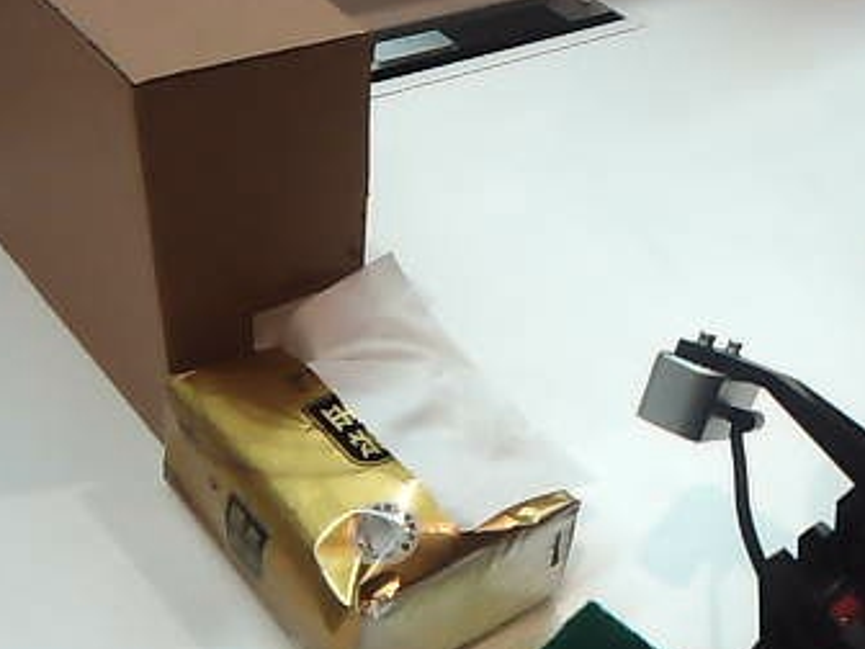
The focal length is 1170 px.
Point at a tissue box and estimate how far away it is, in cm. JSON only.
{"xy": [343, 542], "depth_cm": 39.3}
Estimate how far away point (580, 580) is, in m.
0.47
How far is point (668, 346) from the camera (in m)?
0.60
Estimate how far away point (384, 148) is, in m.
0.70
